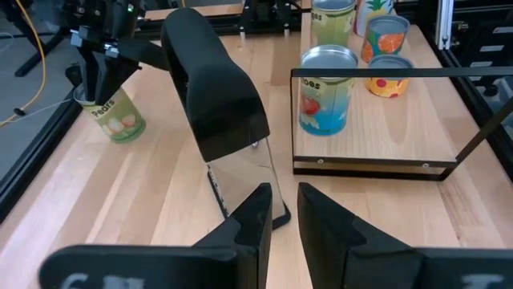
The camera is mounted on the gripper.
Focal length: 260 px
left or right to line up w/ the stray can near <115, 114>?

left

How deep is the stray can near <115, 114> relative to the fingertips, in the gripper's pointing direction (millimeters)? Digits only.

305

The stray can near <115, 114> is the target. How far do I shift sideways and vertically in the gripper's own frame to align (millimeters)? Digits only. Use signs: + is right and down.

-240, 36

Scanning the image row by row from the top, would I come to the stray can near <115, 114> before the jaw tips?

yes

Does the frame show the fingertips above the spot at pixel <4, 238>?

yes

